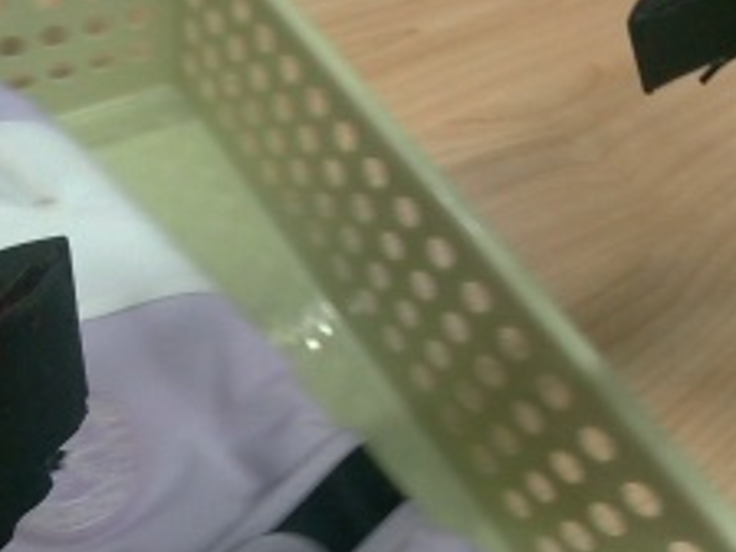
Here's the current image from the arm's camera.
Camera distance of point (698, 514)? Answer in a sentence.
It's about 6.0 inches away.
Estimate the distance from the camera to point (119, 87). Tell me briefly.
Close to 10.8 inches.
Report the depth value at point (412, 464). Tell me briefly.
About 8.9 inches from the camera.
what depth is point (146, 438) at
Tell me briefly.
Approximately 5.9 inches.
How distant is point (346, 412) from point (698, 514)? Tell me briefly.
Roughly 4.3 inches in a straight line.
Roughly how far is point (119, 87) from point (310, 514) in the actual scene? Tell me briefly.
About 7.7 inches apart.
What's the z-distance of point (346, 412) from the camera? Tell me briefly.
About 9.1 inches from the camera.
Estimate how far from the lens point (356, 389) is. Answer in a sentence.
The depth is 9.2 inches.
